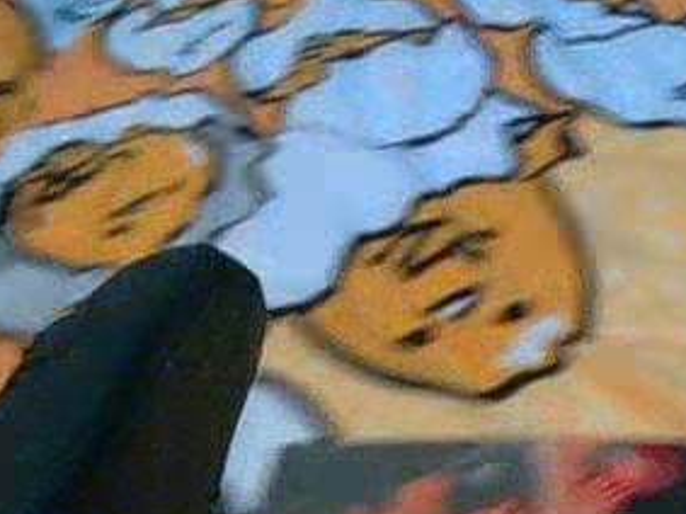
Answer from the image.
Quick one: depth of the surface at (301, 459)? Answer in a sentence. It's roughly 327 millimeters from the lens.
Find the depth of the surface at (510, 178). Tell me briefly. Estimated at 420 millimeters.
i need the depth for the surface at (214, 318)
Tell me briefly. Roughly 92 millimeters.
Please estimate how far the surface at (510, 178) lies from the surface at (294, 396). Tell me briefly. ~137 millimeters
